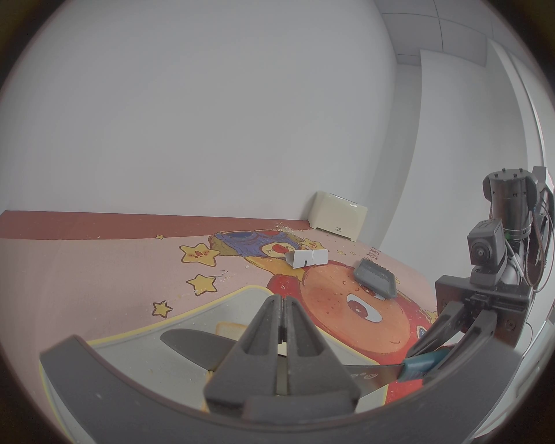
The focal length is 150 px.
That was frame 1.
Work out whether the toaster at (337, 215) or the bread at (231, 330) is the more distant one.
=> The toaster, I'd say.
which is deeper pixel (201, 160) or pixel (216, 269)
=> I think pixel (201, 160).
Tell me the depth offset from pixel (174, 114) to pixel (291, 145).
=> It's 24.2 cm farther away.
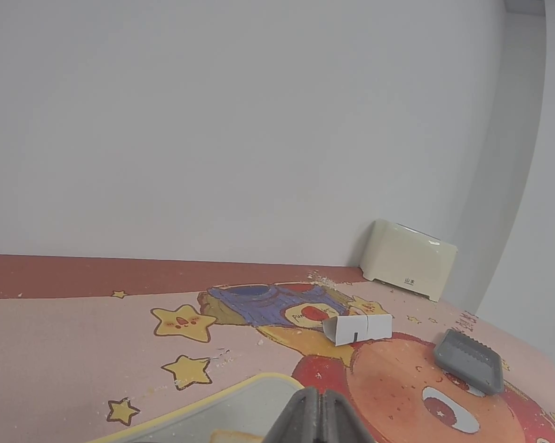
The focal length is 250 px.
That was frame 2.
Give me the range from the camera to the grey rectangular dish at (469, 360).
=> I'd estimate 25.0 cm.
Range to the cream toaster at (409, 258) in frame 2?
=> I'd estimate 55.1 cm.
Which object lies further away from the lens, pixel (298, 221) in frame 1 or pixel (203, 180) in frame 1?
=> Pixel (298, 221) in frame 1 is the farther one.
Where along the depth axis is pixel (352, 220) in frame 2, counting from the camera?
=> Approximately 59.1 cm.
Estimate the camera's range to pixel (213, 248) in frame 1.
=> 24.5 cm from the camera.
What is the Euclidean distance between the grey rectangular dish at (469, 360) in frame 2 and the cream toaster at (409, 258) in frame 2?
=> ~32.4 cm
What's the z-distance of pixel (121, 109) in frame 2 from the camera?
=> That's 27.3 cm.
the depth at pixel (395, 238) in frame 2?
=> 55.9 cm.
